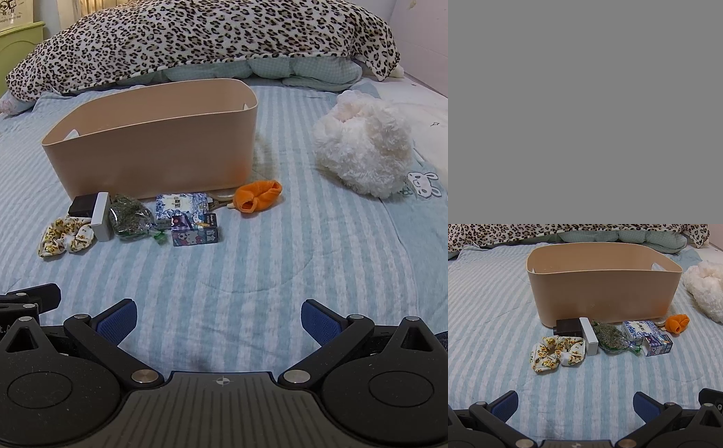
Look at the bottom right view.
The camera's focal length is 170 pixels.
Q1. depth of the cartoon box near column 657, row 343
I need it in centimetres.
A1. About 26.7 centimetres.

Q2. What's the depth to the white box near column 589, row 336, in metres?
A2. Approximately 0.263 metres.

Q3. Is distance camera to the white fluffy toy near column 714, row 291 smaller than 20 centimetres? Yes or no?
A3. no

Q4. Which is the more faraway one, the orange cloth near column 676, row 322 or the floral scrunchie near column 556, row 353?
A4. It's the orange cloth.

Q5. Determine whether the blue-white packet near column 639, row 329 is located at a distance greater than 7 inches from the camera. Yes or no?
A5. yes

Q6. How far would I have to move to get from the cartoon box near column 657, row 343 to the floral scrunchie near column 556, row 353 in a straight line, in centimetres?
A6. ~16.1 centimetres

